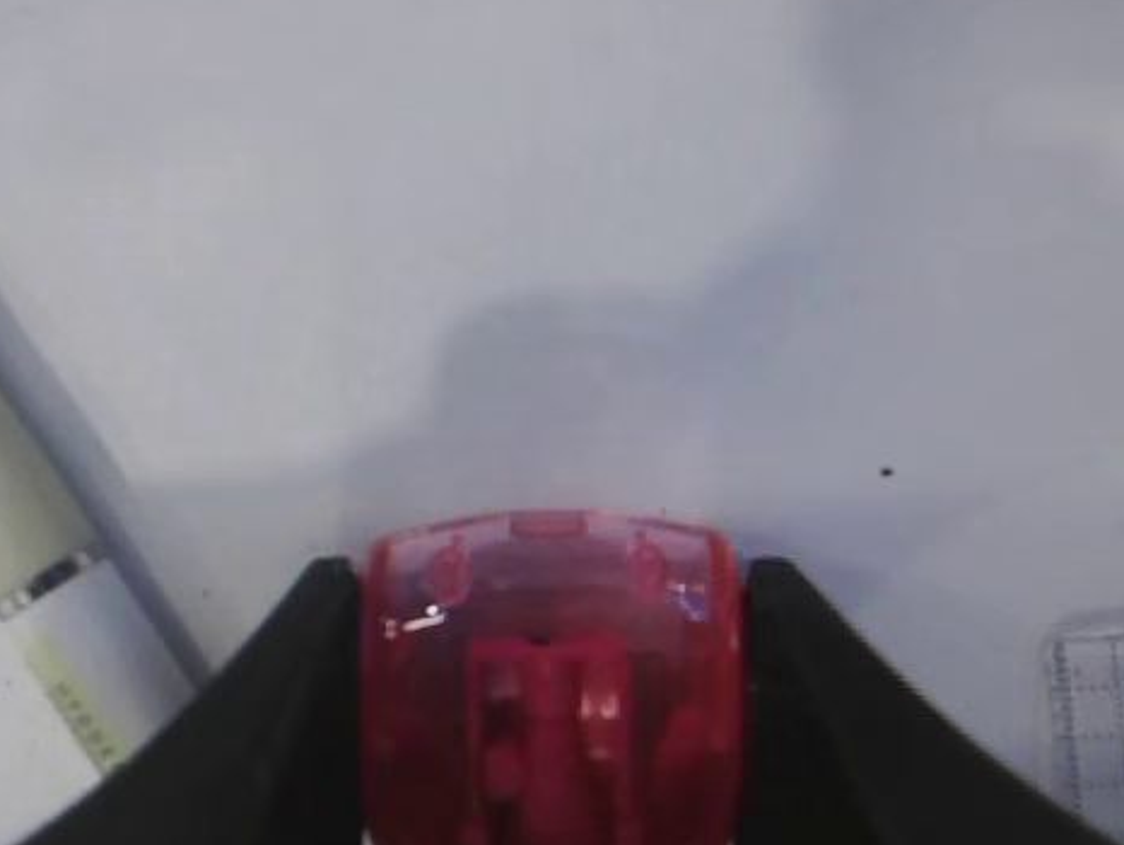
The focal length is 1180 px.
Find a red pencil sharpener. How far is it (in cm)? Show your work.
Pixel: (551, 720)
Edge pixels: (363, 739), (741, 739)
Size in pixels = 741 − 363 = 378 px
Real size ≈ 3.4 cm
Depth = focal length × real size / size in pixels = 1180 × 3.4 / 378 = 10.6 cm
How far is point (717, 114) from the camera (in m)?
0.12
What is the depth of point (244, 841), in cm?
7.2
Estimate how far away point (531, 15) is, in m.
0.12
